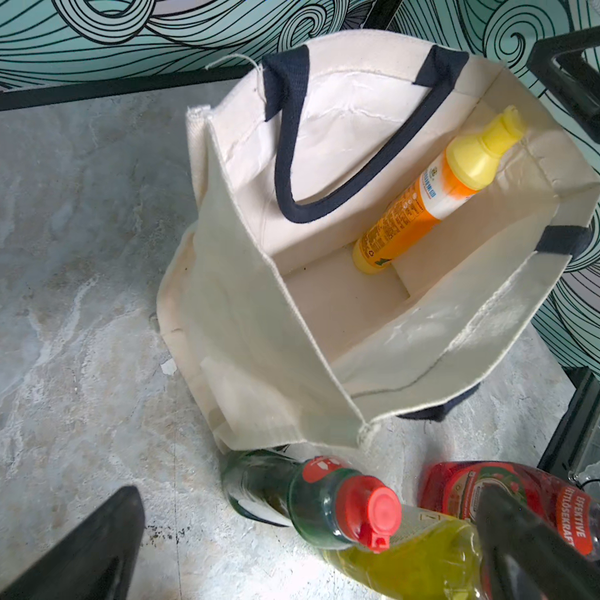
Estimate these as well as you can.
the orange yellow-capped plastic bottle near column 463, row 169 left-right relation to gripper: right
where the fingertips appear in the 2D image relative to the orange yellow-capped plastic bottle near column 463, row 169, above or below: below
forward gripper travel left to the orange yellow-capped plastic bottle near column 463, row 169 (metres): 0.28
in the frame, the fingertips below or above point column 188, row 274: below
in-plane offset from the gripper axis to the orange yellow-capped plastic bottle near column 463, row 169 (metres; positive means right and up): (0.15, 0.05)
